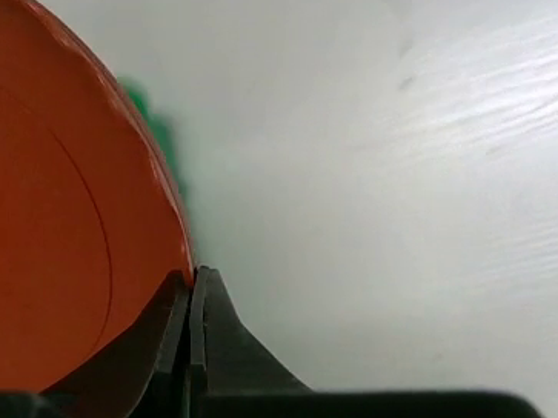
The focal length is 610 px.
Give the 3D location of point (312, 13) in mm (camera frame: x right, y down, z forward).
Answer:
(20, -118, 367)

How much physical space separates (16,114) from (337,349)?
0.845ft

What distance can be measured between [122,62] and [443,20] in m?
0.207

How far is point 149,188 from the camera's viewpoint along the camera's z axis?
0.146 meters

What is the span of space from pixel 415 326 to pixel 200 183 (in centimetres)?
15.6

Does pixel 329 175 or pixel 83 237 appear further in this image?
pixel 329 175

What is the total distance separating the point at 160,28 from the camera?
1.306 feet

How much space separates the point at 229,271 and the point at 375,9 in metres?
0.179

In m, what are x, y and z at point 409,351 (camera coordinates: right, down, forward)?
(0.073, 0.080, 0.351)

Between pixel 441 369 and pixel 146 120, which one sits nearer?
pixel 441 369

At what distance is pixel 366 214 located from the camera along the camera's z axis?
1.176ft

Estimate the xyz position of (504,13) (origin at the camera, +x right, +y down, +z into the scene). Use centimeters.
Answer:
(12.0, -10.5, 33.7)

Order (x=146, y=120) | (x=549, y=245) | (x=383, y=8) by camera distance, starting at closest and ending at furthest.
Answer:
1. (x=549, y=245)
2. (x=383, y=8)
3. (x=146, y=120)

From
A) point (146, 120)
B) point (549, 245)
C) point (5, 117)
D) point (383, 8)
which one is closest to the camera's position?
point (5, 117)

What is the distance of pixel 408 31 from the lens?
352 millimetres

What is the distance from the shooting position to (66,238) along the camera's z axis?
0.160 meters

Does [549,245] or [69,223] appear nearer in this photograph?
[69,223]

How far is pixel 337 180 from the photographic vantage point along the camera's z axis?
36.3 centimetres

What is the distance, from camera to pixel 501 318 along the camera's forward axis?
1.107ft

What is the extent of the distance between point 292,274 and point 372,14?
0.523 feet

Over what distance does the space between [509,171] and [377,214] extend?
0.240 feet

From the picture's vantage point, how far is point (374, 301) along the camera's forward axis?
1.171 feet

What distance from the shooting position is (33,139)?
0.154m
